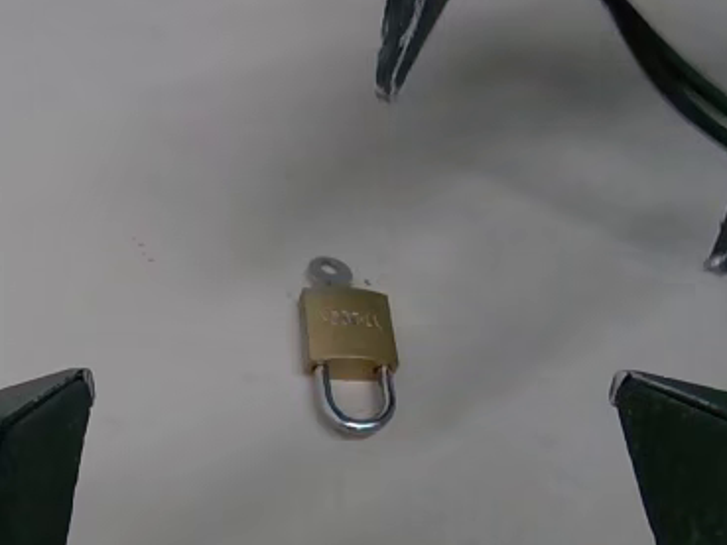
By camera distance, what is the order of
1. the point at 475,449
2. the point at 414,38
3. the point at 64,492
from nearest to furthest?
1. the point at 64,492
2. the point at 414,38
3. the point at 475,449

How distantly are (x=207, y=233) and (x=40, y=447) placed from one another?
0.469 feet

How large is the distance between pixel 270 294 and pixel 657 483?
0.130 m

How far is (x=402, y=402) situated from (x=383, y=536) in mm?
38

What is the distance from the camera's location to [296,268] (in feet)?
0.715

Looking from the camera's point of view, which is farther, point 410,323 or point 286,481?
point 410,323

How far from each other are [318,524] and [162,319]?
0.066 meters

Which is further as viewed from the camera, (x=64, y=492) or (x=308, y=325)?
(x=308, y=325)

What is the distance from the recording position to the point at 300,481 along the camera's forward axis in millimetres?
174

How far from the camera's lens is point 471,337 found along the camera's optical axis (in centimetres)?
21.6

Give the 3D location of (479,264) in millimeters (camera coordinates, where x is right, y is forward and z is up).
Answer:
(34, 234, 2)

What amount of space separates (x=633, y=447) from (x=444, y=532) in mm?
80

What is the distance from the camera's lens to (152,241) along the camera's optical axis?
21.2 cm

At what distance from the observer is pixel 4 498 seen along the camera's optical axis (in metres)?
0.068

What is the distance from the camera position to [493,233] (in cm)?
24.4

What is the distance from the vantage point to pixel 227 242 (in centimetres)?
21.8

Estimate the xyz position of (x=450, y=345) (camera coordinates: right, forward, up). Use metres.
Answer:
(0.023, 0.212, -0.020)

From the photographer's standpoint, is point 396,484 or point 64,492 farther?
point 396,484

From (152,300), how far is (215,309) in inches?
0.65

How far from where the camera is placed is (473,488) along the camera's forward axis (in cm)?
18.3

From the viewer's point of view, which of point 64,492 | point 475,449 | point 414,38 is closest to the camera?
point 64,492

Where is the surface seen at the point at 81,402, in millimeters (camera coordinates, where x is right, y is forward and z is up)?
(-36, 95, -16)

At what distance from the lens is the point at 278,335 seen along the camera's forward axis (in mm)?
201
